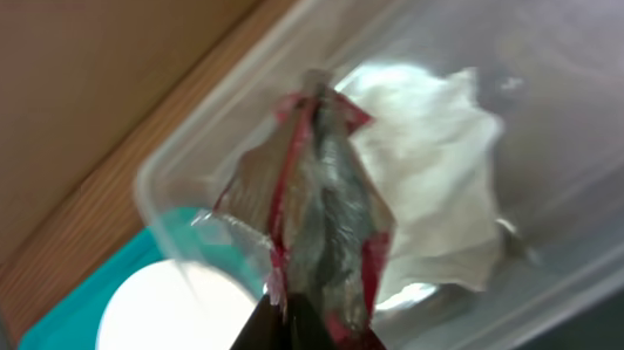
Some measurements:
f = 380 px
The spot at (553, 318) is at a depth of 248 mm.
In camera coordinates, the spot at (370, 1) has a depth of 285 mm.
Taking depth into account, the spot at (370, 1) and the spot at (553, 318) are 247 mm apart.
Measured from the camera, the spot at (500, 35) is 260 mm away.
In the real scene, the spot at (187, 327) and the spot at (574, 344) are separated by 283 mm, point to point.
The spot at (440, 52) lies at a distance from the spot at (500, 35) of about 38 mm.
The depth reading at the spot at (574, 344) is 244 mm.
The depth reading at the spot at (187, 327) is 325 mm.
